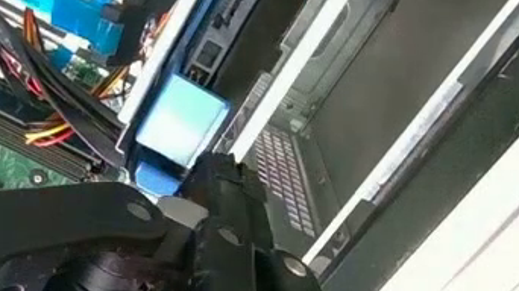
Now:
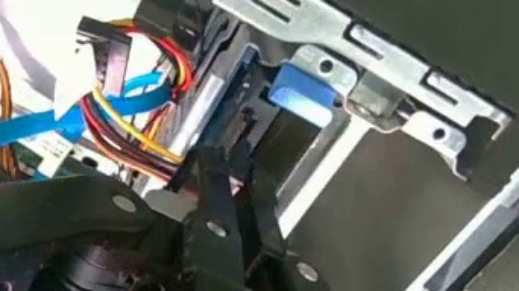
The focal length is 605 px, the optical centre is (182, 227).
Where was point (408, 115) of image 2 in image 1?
out of view
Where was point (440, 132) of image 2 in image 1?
out of view
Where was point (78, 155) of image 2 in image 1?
hidden
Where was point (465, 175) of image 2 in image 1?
out of view
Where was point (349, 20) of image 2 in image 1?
out of view
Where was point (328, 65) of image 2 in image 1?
out of view
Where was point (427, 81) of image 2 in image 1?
out of view
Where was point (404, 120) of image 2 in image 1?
out of view
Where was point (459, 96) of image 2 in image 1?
out of view
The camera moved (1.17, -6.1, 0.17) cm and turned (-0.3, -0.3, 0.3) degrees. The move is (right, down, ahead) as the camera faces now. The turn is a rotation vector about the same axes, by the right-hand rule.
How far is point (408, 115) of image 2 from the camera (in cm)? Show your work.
Match in image 1: out of view, so can't triangulate
Depth by eye ≈ 15.7 cm
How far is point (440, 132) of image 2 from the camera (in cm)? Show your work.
Match in image 1: out of view, so can't triangulate
Depth by eye ≈ 15.7 cm
